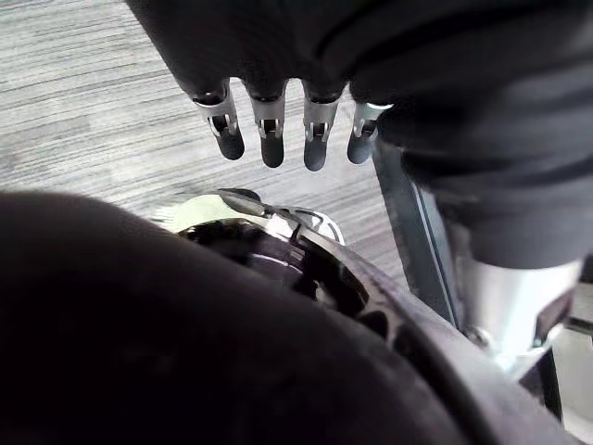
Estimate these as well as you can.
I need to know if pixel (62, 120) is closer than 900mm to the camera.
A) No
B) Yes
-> B)
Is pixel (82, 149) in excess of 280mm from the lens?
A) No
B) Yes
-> B)
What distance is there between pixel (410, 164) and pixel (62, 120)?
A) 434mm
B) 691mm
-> B)
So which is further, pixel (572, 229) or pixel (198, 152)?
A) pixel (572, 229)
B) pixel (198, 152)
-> B)
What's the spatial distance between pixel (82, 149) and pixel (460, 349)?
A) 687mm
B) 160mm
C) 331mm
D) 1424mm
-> A)
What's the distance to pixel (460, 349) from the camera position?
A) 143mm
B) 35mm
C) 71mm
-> C)
